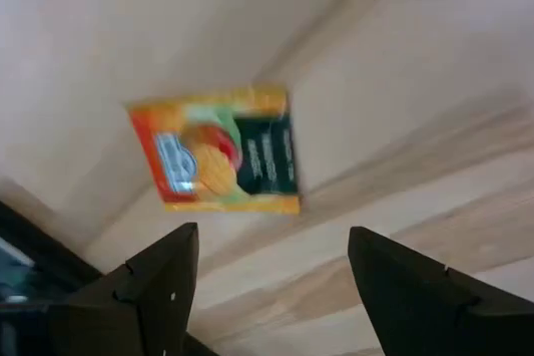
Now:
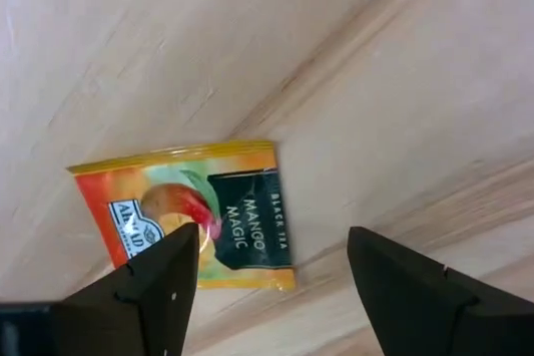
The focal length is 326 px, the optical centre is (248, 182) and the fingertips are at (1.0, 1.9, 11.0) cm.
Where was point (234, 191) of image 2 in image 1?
[254, 128]
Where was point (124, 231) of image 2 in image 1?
[166, 160]
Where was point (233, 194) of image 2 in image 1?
[253, 130]
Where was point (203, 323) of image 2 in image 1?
[226, 241]
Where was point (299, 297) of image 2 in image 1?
[302, 222]
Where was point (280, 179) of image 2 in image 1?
[290, 119]
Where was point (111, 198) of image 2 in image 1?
[157, 131]
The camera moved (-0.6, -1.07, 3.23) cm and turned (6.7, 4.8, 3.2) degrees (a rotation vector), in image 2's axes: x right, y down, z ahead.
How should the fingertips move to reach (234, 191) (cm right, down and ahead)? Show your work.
Match in image 1: (254, 128)
Lens distortion: small
Corrected for the turn = (254, 128) rotated by (-6.7, -4.8, -3.2) degrees = (225, 167)
Parallax in y = 167 - 191 = -24 px
Pixels from centre = 167 - 182 = -15 px
Depth = (focal length · move down - pixels from centre · move ahead) / parallax = (326 · (-1.07) - (-15) · 3.23) / (-24) = (-348.82 - (-48.45)) / (-24) = -300.37 / (-24) = 12.5 cm
Right of the camera = (x - centre x) · depth / focal length = (234 - 248) · 12.5 / 326 = -0.5 cm
Down from the camera = (y - centre y) · depth / focal length = (191 - 182) · 12.5 / 326 = 0.3 cm
Offset = (right, down, depth) - fingertips = (-0.5, 0.3, 12.5) - (1.0, 1.9, 11.0) = (-1.5, -1.6, 1.5) cm
Between the fingers? no
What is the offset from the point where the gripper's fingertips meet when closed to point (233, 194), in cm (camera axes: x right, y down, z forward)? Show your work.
Match in image 1: (253, 130)
Lens distortion: small
Corrected for the turn = (253, 130) rotated by (-6.7, -4.8, -3.2) degrees = (224, 169)
Parallax in y = 169 - 194 = -25 px
Pixels from centre = 169 - 182 = -13 px
Depth = (focal length · move down - pixels from centre · move ahead) / parallax = (326 · (-1.07) - (-13) · 3.23) / (-25) = (-348.82 - (-41.99)) / (-25) = -306.83 / (-25) = 12.3 cm
Right of the camera = (x - centre x) · depth / focal length = (233 - 248) · 12.3 / 326 = -0.6 cm
Down from the camera = (y - centre y) · depth / focal length = (194 - 182) · 12.3 / 326 = 0.5 cm
Offset = (right, down, depth) - fingertips = (-0.6, 0.5, 12.3) - (1.0, 1.9, 11.0) = (-1.6, -1.4, 1.3) cm
Between the fingers? no
